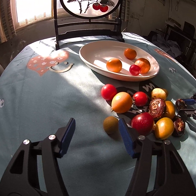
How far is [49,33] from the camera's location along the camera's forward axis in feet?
2.360

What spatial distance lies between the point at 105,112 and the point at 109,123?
0.113 ft

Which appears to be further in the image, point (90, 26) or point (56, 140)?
point (90, 26)

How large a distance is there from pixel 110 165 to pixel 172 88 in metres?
0.270

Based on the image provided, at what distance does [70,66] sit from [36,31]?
0.930 m

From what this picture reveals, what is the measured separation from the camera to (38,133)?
0.411 feet

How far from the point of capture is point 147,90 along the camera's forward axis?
20.5 centimetres

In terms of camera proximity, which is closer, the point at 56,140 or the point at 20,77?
the point at 56,140

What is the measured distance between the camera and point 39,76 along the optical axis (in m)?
0.207

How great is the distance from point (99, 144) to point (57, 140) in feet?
0.251

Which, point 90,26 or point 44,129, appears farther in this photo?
point 90,26

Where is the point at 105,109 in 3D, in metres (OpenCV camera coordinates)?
(0.014, 0.021, 0.168)

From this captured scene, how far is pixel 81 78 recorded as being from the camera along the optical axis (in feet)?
0.713

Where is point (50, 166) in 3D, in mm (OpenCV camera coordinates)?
(-30, 44, 41)

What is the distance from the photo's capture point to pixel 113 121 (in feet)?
0.435

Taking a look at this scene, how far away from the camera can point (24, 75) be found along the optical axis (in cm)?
20.3

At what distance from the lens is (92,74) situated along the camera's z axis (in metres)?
0.227
